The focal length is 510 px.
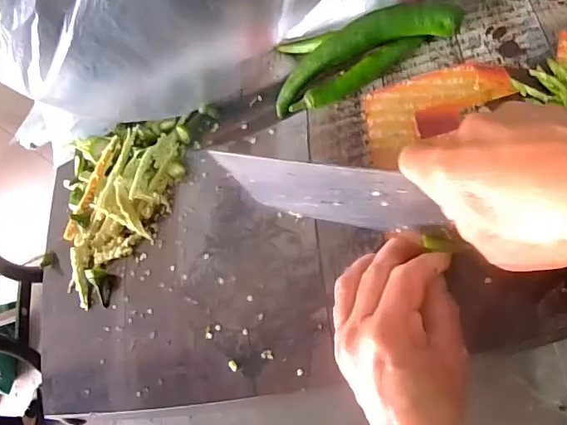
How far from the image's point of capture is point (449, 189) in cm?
19.7

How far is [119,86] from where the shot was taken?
0.517 m

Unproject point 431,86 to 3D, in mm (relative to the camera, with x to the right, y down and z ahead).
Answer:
(105, -92, 352)

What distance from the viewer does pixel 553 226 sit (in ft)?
0.522

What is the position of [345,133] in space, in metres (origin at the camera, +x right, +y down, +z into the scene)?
(0.045, -0.058, 0.373)

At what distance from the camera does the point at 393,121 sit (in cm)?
35.6

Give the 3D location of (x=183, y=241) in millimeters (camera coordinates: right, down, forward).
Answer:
(-84, 24, 417)

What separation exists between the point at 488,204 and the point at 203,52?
13.51 inches

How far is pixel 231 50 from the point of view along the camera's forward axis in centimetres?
44.4

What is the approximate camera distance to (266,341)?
0.343 metres

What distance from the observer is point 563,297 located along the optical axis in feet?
0.828

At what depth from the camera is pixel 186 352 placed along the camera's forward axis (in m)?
0.375

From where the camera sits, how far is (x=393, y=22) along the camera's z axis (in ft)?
1.179
